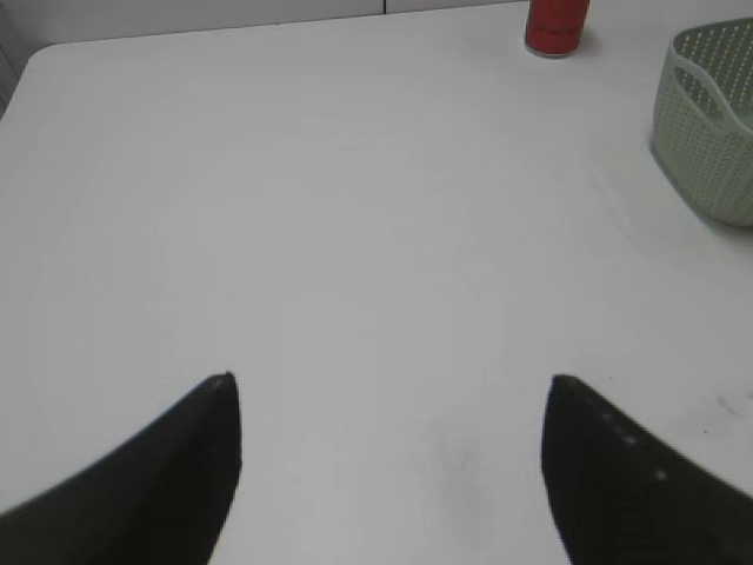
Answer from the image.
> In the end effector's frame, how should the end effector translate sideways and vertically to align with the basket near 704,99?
9.2 inches right, 1.2 inches up
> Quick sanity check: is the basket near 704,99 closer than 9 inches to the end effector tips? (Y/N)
N
